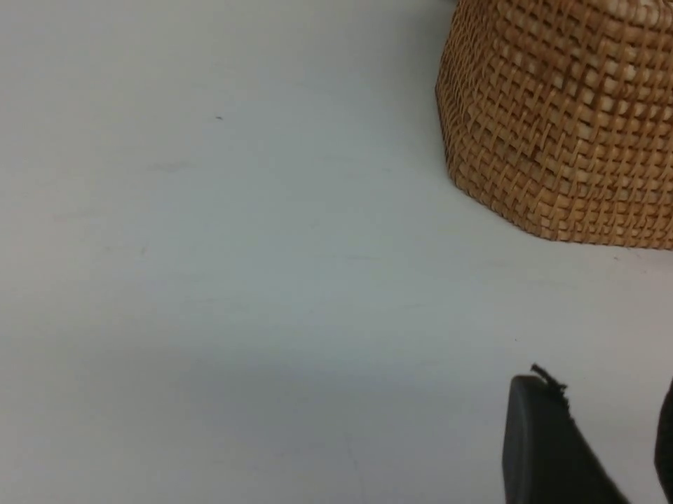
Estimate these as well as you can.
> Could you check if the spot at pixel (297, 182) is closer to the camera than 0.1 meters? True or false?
false
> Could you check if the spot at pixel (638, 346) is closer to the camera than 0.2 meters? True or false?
false
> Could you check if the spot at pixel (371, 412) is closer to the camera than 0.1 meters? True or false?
false
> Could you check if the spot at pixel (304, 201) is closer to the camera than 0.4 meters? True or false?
true
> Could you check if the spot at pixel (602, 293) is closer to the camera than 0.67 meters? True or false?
true
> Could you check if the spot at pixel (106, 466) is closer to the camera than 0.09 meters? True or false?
false
